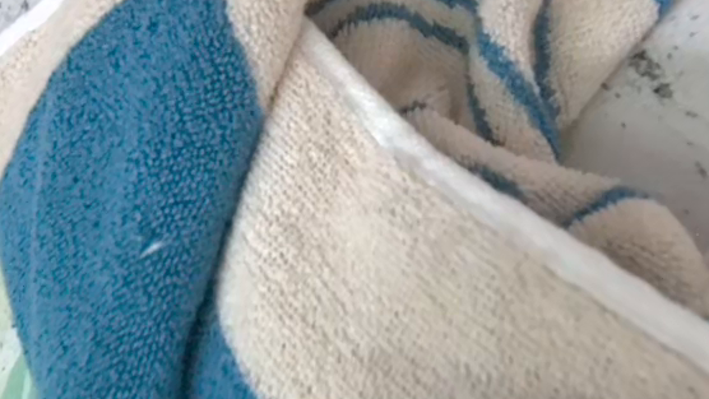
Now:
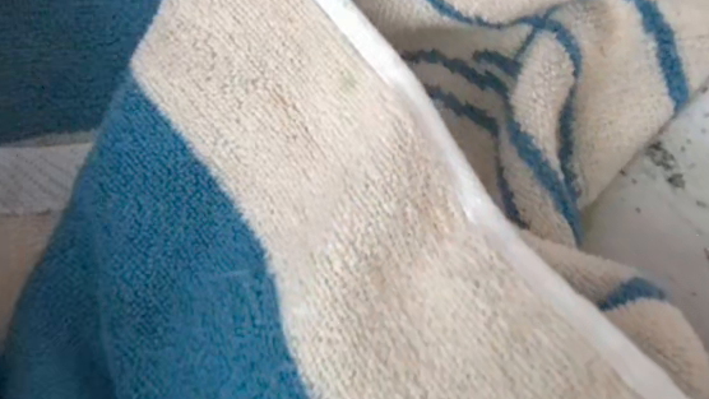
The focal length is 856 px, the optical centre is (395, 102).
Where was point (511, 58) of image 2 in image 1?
out of view
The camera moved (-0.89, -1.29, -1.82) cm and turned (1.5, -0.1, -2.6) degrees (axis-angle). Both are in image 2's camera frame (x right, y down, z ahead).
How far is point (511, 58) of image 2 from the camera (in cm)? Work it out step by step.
Match in image 1: out of view, so can't triangulate
Depth ≈ 23.2 cm
